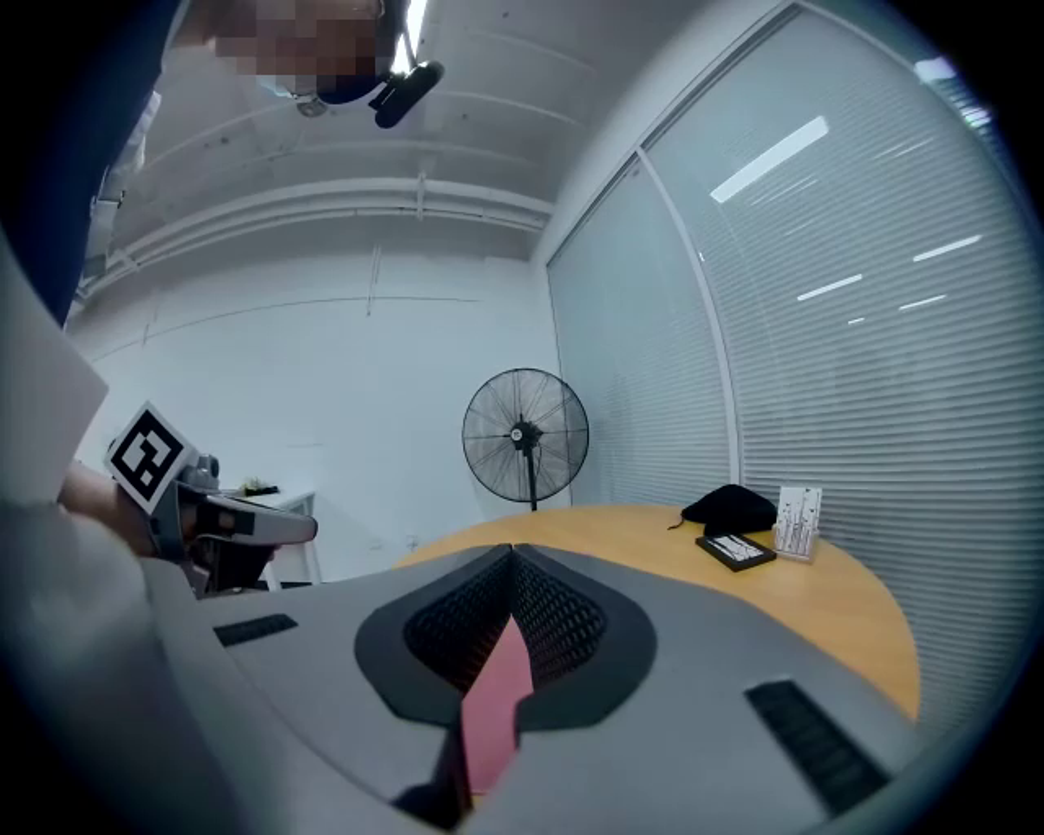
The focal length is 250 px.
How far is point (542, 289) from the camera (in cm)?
178.1
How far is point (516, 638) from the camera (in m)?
0.277
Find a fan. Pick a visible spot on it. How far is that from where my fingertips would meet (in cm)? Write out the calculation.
Where the fingertips would meet: pixel (504, 537), depth ≈ 10.7 cm
Fan: pixel (524, 432), depth ≈ 137.3 cm
Forward = object depth - fingertip depth = 137.3 - 10.7 = 126.6 cm
Right of the fingertips ≈ 3.1 cm
Down from the fingertips ≈ 0.7 cm
Total distance = √(forward² + right² + down²) = √(126.6² + 3.1² + 0.7²) = 126.6 cm
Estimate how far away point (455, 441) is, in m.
1.601
